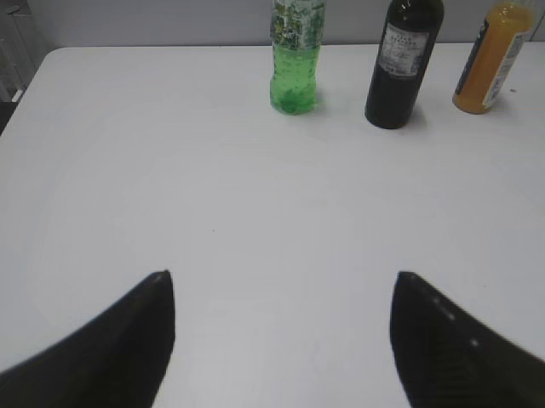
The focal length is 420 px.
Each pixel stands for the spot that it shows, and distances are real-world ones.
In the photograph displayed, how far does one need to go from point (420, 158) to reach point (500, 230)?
0.115 meters

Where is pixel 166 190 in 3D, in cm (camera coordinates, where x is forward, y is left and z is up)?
(42.5, 11.0, 0.1)

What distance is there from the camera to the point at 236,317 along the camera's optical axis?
1.083 feet

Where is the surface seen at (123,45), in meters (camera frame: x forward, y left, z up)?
(0.640, 0.231, 0.223)

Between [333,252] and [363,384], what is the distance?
11.5 centimetres

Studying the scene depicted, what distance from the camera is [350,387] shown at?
29.7 centimetres

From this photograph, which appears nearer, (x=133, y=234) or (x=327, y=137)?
(x=133, y=234)

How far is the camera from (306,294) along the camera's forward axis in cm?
34.6

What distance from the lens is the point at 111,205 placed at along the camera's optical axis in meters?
0.408

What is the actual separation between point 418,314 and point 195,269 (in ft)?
0.926

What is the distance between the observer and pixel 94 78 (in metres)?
0.568

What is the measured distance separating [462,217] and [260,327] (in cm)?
22.8

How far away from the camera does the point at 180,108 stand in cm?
52.7

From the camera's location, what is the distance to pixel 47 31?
0.618 metres

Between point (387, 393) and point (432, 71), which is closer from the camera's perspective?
point (387, 393)

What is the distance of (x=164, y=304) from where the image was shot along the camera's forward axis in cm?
10.9

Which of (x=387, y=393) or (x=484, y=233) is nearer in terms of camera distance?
(x=387, y=393)
